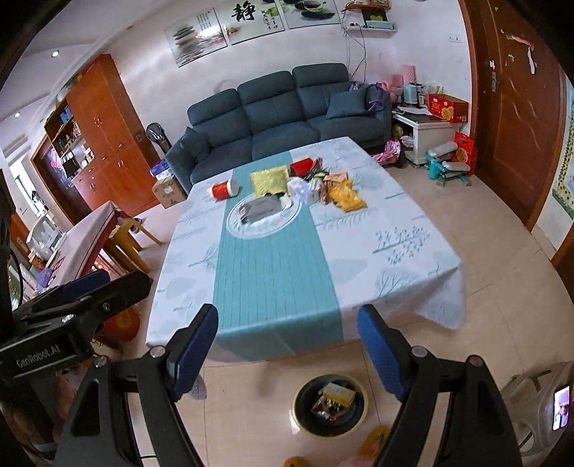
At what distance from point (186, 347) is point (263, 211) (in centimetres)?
45.9

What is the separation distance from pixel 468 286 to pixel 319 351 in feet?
2.747

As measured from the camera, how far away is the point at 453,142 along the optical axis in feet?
4.374

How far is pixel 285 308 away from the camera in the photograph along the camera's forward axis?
1.152 feet

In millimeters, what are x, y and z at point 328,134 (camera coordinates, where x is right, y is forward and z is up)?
(333, 1589, 919)

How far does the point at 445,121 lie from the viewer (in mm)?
1249

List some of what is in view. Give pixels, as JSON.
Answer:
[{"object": "plastic stool", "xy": [531, 399]}]

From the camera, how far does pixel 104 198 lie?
2.206 m

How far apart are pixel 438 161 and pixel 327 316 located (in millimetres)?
1696

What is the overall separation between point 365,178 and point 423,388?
0.557m

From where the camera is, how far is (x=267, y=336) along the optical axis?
14.07 inches

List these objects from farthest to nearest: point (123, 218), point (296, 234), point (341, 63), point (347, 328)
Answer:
1. point (341, 63)
2. point (123, 218)
3. point (296, 234)
4. point (347, 328)

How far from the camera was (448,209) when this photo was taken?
1199 mm

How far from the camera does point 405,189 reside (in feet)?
4.725

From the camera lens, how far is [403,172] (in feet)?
5.207

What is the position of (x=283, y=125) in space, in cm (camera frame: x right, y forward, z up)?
(-3.7, 192.1, 119.5)

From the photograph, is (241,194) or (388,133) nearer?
(241,194)

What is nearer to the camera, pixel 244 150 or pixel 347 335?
pixel 347 335
